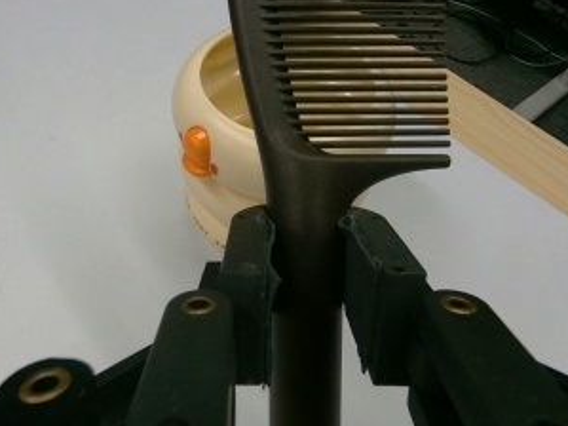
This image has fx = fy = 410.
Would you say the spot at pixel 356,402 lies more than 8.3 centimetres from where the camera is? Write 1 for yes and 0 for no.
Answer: 1
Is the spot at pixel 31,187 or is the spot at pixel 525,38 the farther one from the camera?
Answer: The spot at pixel 525,38.
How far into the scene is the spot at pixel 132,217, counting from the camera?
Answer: 24.8 centimetres.
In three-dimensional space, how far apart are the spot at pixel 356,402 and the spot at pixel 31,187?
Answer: 22.8 centimetres.
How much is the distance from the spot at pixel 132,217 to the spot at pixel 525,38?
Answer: 181.5 centimetres.
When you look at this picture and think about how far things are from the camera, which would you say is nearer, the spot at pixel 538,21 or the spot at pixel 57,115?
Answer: The spot at pixel 57,115.
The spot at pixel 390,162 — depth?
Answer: 8.0 centimetres.
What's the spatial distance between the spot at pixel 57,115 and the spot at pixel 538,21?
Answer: 193.2 centimetres.
